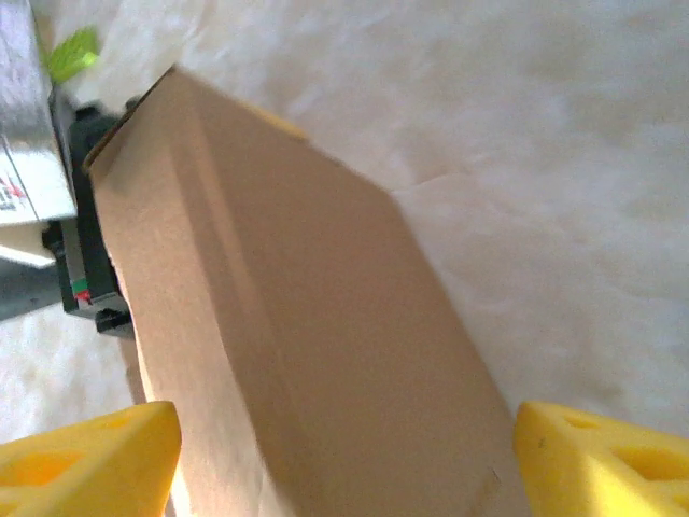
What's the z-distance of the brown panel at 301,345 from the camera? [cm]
10.9 cm

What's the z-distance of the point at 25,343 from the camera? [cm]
41.4 cm

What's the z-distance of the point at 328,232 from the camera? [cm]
15.4 cm

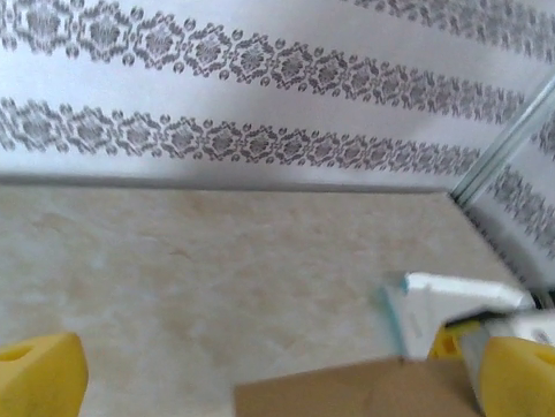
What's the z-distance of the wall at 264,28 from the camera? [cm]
54.8 cm

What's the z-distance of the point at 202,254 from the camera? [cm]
58.6 cm

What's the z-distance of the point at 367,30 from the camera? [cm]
60.3 cm

